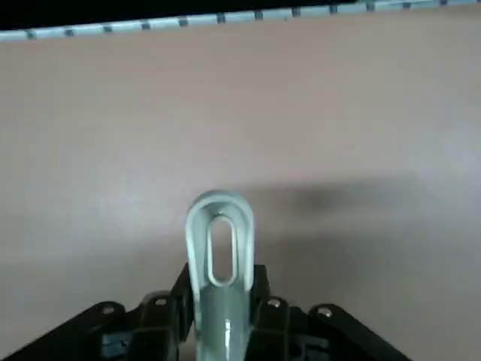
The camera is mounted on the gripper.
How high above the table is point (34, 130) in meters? Its height is 0.000 m.
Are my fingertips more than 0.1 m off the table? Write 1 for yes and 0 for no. 1.
